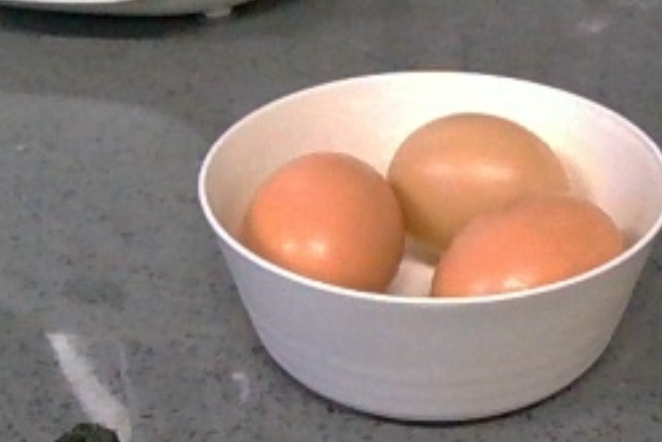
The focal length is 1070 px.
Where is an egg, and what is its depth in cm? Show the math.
Pixel: (325, 218)
Edge pixels: (259, 187), (402, 248)
Span in pixels = √((402 - 259)² + (248 - 187)²) = 155 px
Real span ≈ 4.0 cm
Depth = focal length · real span / span in pixels = 1070 · 4.0 / 155 = 27.6 cm
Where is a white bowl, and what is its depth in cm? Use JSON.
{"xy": [408, 354], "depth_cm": 23.4}
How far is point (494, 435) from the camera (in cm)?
25.6
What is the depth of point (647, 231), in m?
0.26
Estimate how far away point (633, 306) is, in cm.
30.3
